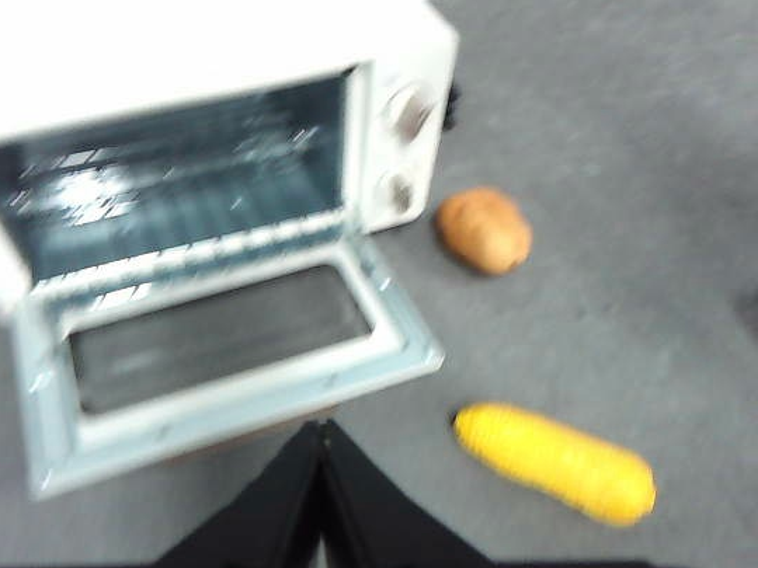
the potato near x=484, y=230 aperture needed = 67 mm.
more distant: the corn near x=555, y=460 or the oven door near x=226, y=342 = The oven door.
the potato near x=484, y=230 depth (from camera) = 528 mm.
